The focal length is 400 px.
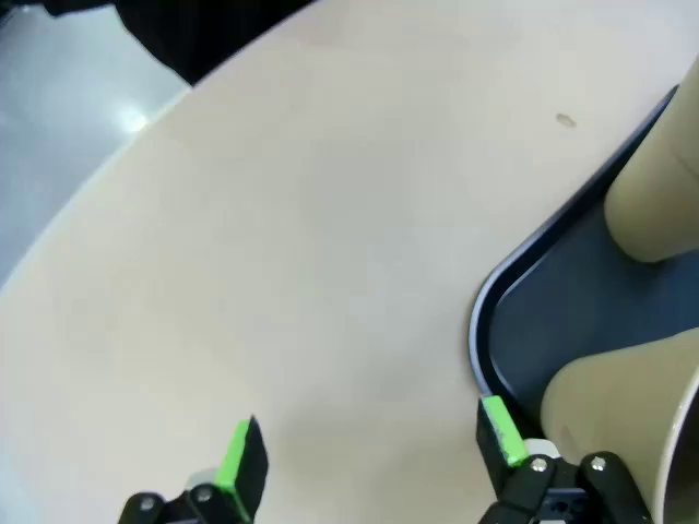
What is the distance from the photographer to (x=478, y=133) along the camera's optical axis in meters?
0.255

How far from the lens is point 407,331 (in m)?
0.239

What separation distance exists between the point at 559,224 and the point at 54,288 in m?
0.417

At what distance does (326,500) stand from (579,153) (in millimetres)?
290

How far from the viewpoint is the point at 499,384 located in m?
0.221

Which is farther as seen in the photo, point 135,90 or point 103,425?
point 135,90

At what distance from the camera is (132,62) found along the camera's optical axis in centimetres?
147.9

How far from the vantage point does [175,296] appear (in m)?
0.272

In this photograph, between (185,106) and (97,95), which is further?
(97,95)

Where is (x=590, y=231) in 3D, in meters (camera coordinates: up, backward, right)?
(0.024, -0.227, 0.158)

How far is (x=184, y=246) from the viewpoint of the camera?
279mm

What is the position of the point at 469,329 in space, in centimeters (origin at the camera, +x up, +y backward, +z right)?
(-3.6, -23.3, 7.3)

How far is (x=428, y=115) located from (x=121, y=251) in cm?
26.1

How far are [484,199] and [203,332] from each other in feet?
0.687

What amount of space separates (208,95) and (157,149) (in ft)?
0.205

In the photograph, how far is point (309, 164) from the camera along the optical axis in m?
0.273

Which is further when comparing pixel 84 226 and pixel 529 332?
pixel 84 226

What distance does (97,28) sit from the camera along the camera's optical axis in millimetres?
1626

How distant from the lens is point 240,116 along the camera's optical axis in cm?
29.3

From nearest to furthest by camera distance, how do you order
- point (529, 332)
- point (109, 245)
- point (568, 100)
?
point (529, 332) < point (568, 100) < point (109, 245)

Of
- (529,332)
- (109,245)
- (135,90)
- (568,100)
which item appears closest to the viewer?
(529,332)

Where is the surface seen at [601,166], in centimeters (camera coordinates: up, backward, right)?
(7.2, -23.4, 17.8)

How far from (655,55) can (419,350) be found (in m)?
0.334
